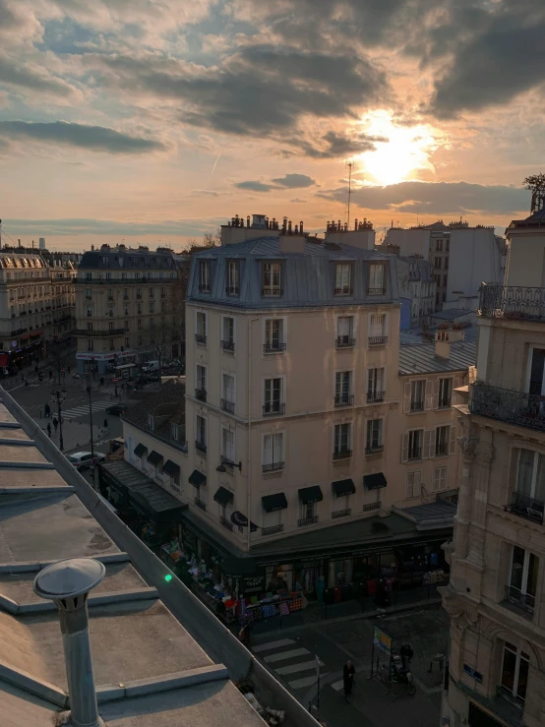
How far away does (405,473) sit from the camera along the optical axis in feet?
91.2

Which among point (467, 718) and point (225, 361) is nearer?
point (467, 718)

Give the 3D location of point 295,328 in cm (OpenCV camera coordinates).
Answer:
(95, -145, 2430)

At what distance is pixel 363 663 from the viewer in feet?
68.5

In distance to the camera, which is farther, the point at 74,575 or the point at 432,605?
the point at 432,605

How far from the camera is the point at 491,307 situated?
1512cm

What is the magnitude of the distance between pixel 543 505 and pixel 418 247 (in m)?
67.8

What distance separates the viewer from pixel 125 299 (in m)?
72.6

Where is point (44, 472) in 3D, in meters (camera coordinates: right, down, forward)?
(-4.38, 2.10, 11.38)

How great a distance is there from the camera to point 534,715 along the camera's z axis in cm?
1370

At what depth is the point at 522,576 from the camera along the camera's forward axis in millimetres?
14445

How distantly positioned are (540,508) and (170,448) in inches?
755

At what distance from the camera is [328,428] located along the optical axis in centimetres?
2567

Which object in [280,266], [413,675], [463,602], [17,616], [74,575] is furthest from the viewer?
[280,266]

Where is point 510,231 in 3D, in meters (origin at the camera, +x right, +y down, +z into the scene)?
(5.89, -3.27, 14.66)

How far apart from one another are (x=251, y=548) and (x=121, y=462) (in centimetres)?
1356

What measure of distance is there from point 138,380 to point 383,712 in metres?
47.7

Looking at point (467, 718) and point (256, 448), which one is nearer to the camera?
point (467, 718)

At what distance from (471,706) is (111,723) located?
540 inches

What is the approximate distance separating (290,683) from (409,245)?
66.7 meters

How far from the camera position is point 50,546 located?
8.33 meters

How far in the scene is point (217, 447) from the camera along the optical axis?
1009 inches

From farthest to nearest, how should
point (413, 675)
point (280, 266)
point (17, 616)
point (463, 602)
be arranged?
point (280, 266), point (413, 675), point (463, 602), point (17, 616)
